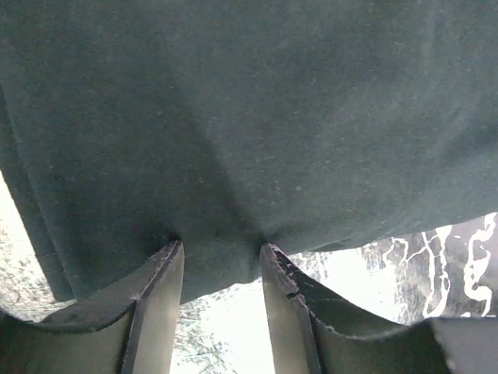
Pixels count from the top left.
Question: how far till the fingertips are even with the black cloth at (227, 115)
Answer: 0.029 meters

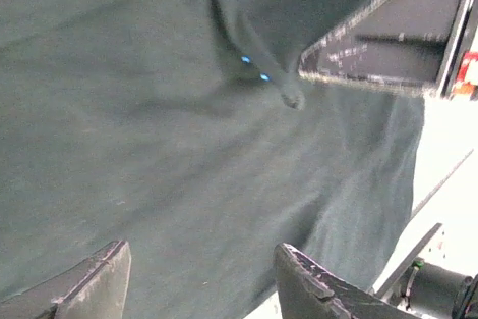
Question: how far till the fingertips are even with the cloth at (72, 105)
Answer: 0.092 meters

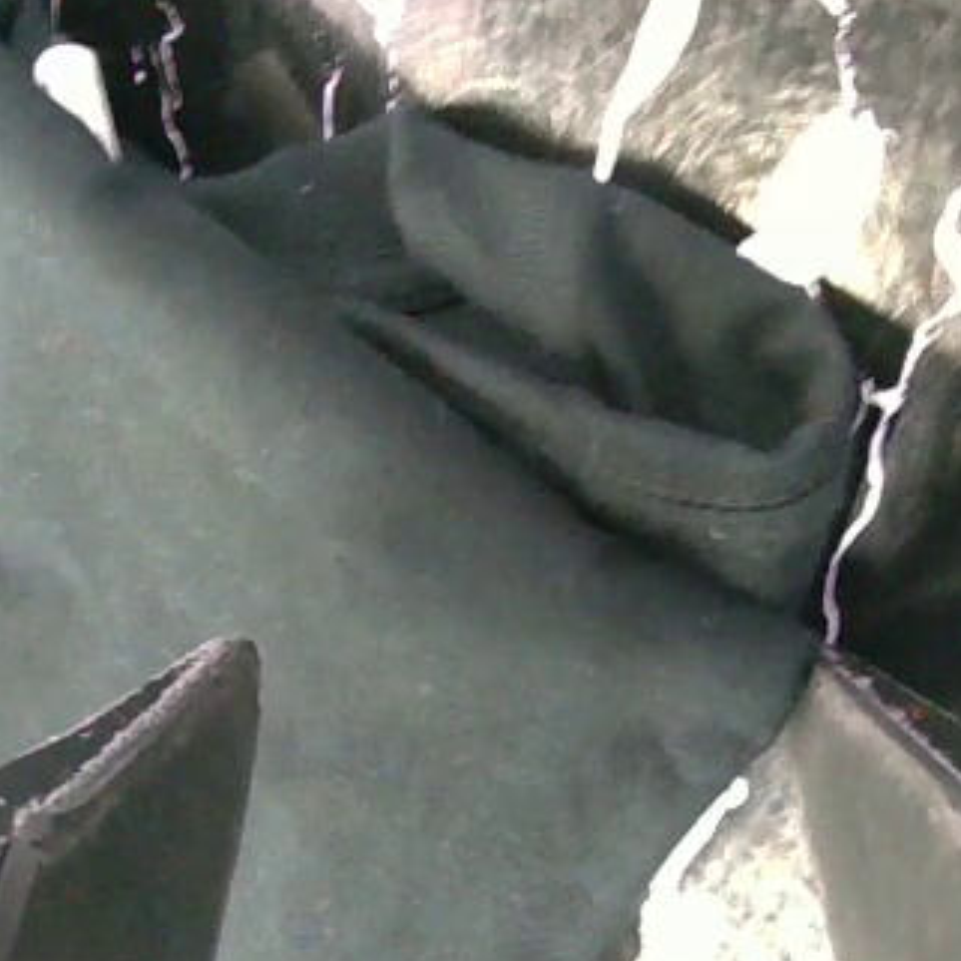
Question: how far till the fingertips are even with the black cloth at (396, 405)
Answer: 0.026 meters

